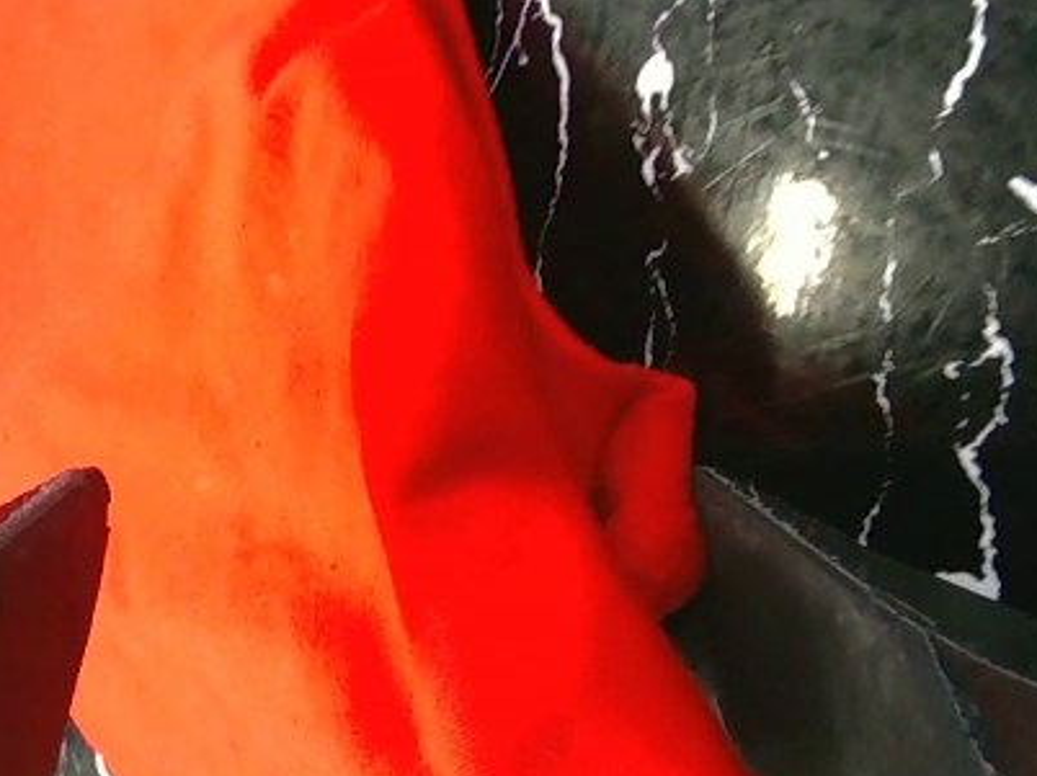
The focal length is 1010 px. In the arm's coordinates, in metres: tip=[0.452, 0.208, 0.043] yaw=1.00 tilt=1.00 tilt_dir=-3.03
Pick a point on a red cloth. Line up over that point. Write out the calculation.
Red cloth: at (130, 104)
Where the gripper would land: (534, 447)
Offset right in the image ≈ -0.075 m
Offset up in the image ≈ 0.061 m
Image right, in the arm's axes = (cos(yaw), sin(yaw)) = (cos(1.00), sin(1.00)) = (0.540, 0.841)
Image up, in the arm's axes = (-sin(yaw), cos(yaw)) = (-0.841, 0.540)
Move = offset right × image right + offset up × image up = -0.075 × (0.540, 0.841) + 0.061 × (-0.841, 0.540) = (-0.092, -0.030) m
Goal = tip + move = (0.452, 0.208) + (-0.092, -0.030) = (0.360, 0.178) m
Distance to move = √((-0.092)² + (-0.030)²) = 0.097 m
Already lined up (within 0.02 m)? 0.097 ≥ 0.02, so no
